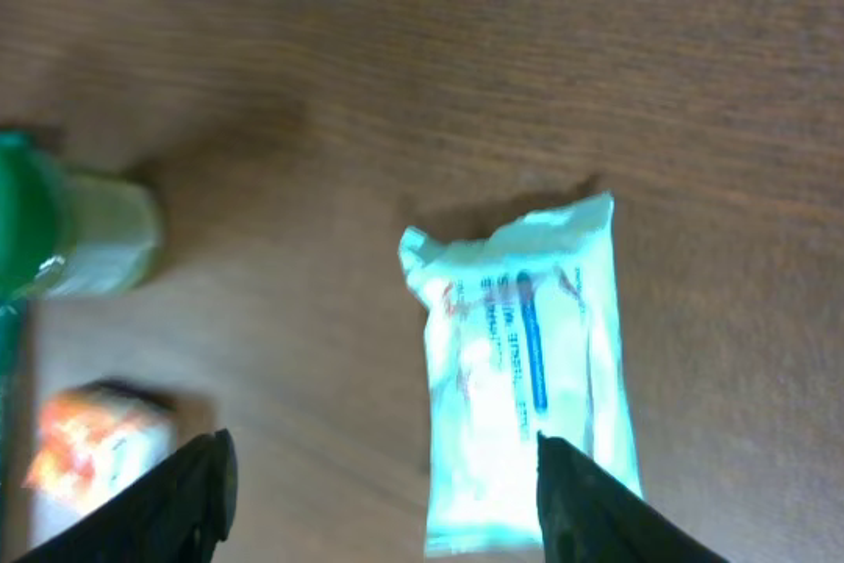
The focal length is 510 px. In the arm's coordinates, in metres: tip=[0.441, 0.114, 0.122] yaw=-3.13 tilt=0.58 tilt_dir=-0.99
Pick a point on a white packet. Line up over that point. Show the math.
White packet: pixel (513, 290)
Where the gripper would land: (459, 391)
Gap right in the picture ~ 0.018 m
Gap up in the picture ~ 0.037 m
Picture right, in the arm's axes = (cos(yaw), sin(yaw)) = (cos(-3.13), sin(-3.13)) = (-1.000, -0.012)
Picture up, in the arm's axes = (-sin(yaw), cos(yaw)) = (0.012, -1.000)
Move = gap right * picture right + gap up * picture up = 0.018 * (-1.000, -0.012) + 0.037 * (0.012, -1.000) = (-0.018, -0.037) m
New position = tip + move = (0.441, 0.114) + (-0.018, -0.037) = (0.423, 0.077) m
Distance to move = sqrt((-0.018)**2 + (-0.037)**2) = 0.041 m
Lined up before the move (within 0.02 m)? 0.041 >= 0.02, so no
